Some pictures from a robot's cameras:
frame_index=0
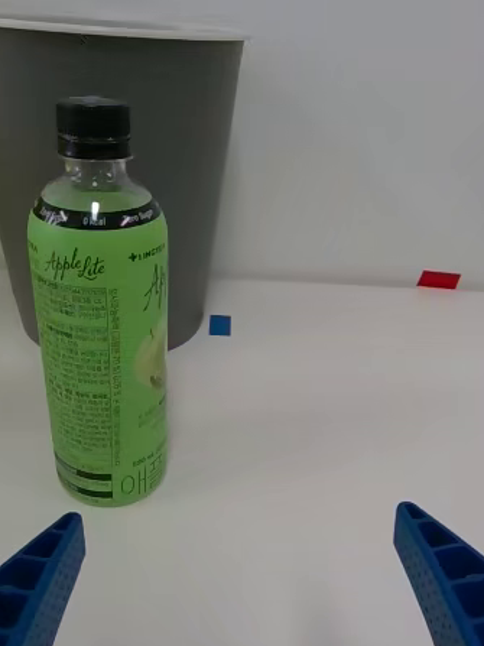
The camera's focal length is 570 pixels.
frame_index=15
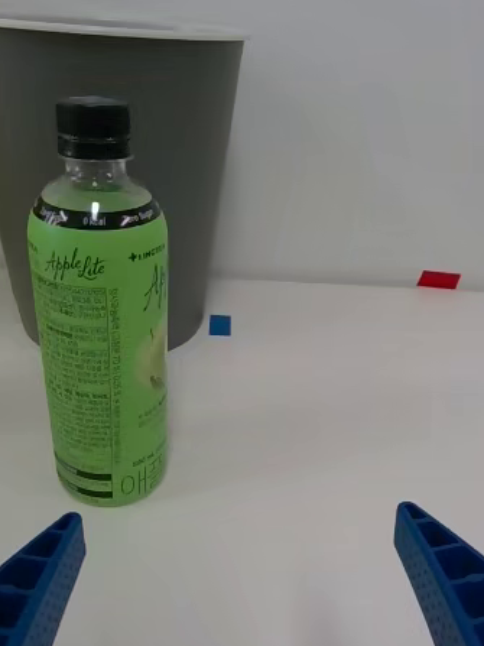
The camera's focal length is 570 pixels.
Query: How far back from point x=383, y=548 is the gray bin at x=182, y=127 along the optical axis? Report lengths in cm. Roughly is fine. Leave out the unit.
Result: 7
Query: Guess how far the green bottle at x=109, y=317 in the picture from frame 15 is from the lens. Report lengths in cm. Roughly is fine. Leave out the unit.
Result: 25
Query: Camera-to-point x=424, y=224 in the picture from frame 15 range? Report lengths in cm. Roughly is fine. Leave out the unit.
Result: 59
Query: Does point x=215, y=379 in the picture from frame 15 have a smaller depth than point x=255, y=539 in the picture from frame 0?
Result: nope
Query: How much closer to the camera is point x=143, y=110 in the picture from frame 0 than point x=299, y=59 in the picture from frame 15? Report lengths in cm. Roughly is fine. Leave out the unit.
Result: 16
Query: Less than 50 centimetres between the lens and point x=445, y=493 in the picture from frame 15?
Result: yep
